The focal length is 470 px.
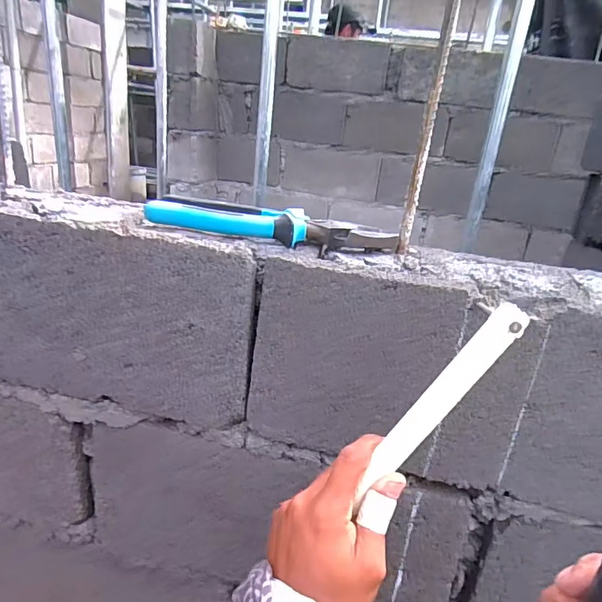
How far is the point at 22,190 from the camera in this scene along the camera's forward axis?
0.526 m

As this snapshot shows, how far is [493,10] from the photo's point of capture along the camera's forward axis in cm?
196.8

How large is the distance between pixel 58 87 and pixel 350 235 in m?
1.931

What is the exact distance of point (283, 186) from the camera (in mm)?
2098

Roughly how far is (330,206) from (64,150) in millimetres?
1108

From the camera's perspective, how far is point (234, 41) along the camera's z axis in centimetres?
196.7

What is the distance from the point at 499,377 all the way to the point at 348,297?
142mm

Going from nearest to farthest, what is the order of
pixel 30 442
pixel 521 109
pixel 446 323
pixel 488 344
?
1. pixel 488 344
2. pixel 446 323
3. pixel 30 442
4. pixel 521 109

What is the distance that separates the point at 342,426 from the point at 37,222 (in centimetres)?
34.4

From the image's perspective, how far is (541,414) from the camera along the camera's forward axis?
0.396 metres

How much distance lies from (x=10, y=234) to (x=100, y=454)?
9.97 inches

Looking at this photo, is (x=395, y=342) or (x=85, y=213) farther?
(x=85, y=213)

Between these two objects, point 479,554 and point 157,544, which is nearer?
point 479,554

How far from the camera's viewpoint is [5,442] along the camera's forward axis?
21.70 inches

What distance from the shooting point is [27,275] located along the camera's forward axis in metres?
0.465

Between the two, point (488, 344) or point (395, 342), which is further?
point (395, 342)

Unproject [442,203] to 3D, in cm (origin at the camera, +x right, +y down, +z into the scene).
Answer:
(57.8, -39.8, 192.6)

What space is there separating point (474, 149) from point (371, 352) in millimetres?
1621

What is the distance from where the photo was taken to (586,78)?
5.370ft

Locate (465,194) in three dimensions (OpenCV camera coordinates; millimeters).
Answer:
(656, -423, 1885)

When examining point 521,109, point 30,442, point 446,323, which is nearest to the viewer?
point 446,323

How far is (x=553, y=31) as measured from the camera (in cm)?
201.8

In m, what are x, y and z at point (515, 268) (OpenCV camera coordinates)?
(0.204, -0.031, 0.448)
